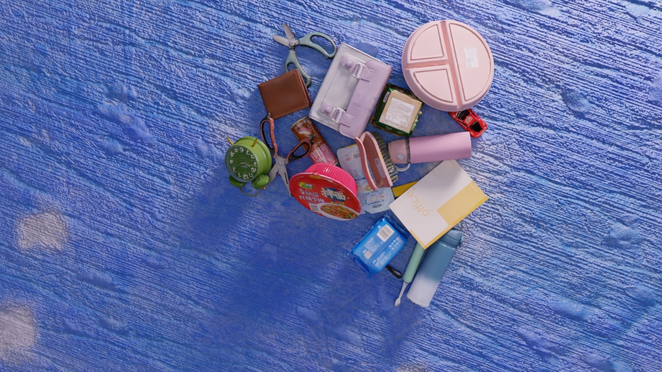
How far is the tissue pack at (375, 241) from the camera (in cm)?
122.8
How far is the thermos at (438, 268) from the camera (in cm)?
122.9
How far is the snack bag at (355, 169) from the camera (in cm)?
122.3
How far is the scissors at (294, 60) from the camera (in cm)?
119.7
